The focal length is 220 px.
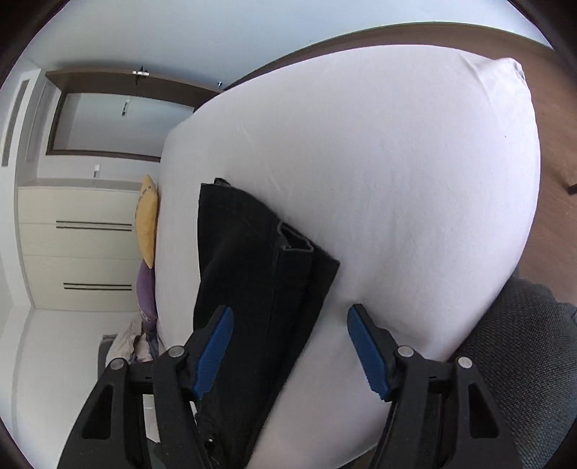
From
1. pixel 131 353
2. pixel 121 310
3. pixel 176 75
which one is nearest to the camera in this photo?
pixel 131 353

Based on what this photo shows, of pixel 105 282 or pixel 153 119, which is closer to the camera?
pixel 105 282

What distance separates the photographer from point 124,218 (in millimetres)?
1906

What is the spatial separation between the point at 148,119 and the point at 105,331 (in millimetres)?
3194

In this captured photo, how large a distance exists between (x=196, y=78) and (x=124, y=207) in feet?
5.086

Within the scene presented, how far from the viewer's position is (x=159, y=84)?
150.0 cm

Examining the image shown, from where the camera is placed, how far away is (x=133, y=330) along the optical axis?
1.022m

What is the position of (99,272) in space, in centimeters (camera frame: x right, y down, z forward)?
(-215.2, 25.5, 185.8)

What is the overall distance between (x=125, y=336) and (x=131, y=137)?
3.210m

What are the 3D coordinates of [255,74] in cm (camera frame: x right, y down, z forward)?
(-26.3, -148.9, 143.3)

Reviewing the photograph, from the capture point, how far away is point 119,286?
2.084 meters

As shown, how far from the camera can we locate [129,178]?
7.081 ft

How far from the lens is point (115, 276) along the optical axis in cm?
201.9

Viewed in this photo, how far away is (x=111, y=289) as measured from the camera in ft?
6.641

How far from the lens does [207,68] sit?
141.6 cm

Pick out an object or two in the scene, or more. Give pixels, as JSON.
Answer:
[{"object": "pants", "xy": [252, 271]}]

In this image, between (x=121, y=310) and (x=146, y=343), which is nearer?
(x=146, y=343)

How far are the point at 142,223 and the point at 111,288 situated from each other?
5.964ft
